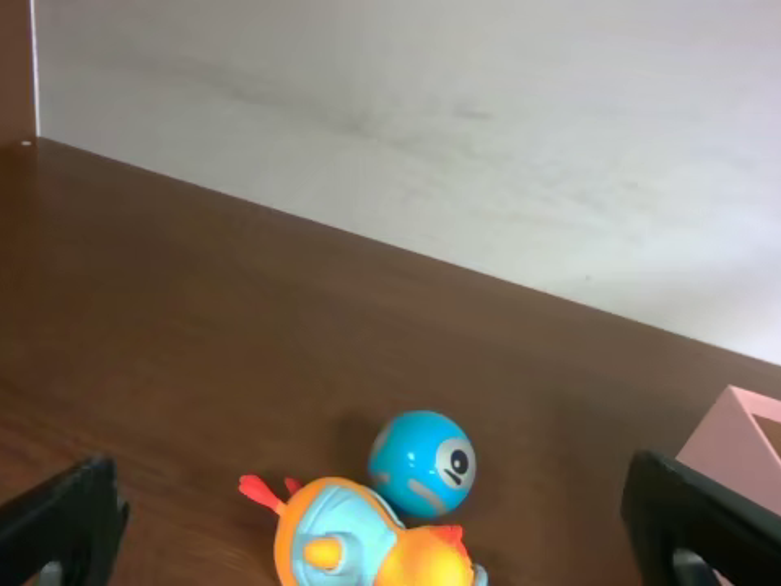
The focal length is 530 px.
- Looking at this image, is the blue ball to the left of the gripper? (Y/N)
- N
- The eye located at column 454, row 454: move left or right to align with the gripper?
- Left
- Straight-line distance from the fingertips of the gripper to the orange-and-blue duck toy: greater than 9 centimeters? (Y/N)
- Y
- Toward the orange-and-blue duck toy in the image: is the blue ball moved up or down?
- Down
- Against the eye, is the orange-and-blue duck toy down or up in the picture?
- Down
